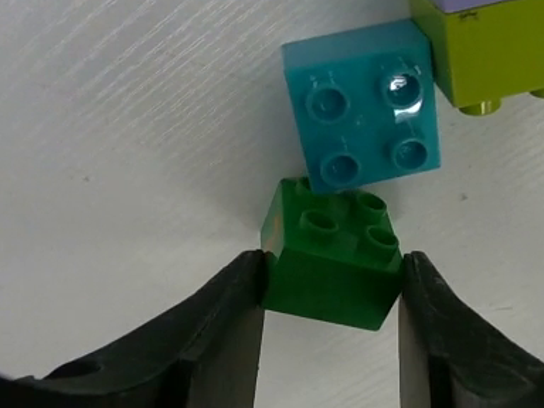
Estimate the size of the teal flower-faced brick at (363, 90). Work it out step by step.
Actual size ~ 3.4 cm
Edge pixels: (351, 31), (382, 178)
Apparent size = sqrt((382 - 351)**2 + (178 - 31)**2) = 150 px
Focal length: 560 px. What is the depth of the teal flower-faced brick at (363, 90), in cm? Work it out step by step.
Depth = focal length * actual size / apparent size = 560 * 3.4 / 150 = 12.7 cm
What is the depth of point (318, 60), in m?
0.117
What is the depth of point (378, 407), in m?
0.205
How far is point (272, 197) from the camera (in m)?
0.151
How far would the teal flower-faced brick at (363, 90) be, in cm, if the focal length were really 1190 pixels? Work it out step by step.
Depth = focal length * actual size / apparent size = 1190 * 3.4 / 150 = 27.0 cm
